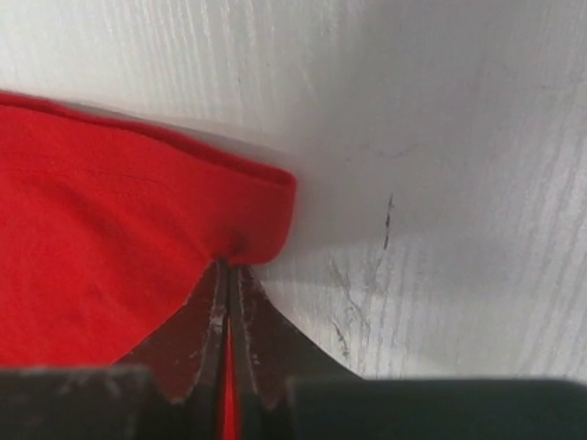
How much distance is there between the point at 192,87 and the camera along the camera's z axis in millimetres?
123

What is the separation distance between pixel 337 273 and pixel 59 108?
3.36 inches

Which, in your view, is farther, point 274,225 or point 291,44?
point 274,225

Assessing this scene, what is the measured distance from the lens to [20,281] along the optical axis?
0.618ft

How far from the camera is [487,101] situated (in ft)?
0.342

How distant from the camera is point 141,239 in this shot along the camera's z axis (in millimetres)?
153

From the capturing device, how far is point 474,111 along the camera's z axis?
0.106m

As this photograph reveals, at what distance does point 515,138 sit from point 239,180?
5.9cm

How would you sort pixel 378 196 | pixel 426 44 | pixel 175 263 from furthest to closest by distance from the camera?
1. pixel 175 263
2. pixel 378 196
3. pixel 426 44

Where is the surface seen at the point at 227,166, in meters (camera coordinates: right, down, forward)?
(-0.016, -0.013, 0.128)

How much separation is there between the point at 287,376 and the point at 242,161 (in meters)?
0.065

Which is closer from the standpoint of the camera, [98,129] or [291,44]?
[291,44]

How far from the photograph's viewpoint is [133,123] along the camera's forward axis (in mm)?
134

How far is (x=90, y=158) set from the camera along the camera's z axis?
0.143 m

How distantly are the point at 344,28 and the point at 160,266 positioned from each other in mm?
87

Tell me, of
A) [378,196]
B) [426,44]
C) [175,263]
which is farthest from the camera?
[175,263]

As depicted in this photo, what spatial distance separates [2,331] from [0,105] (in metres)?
0.110

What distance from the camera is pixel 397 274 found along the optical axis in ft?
0.439

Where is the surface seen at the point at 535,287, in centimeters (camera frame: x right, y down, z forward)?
(5.2, 1.4, 12.3)

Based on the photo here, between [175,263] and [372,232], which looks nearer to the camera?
[372,232]

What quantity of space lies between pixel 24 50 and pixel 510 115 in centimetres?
11.6

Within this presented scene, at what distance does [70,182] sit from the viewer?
0.150 meters

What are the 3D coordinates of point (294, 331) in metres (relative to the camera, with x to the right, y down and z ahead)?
(0.000, 0.019, 0.095)
